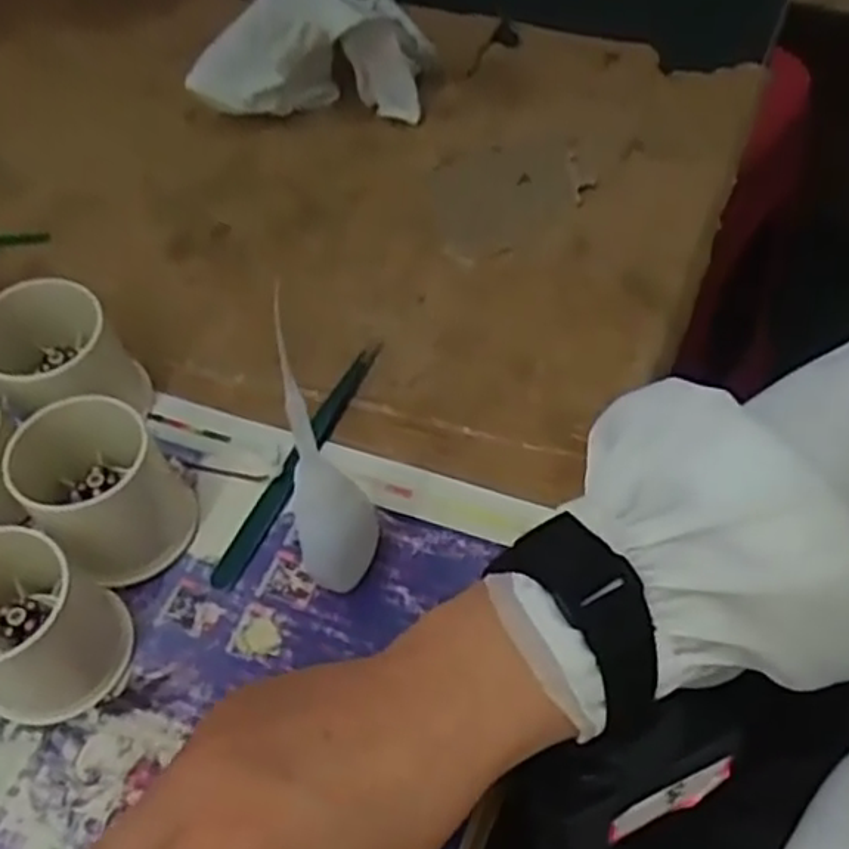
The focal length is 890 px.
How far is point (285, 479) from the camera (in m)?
0.366
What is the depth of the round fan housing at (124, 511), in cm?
34.0
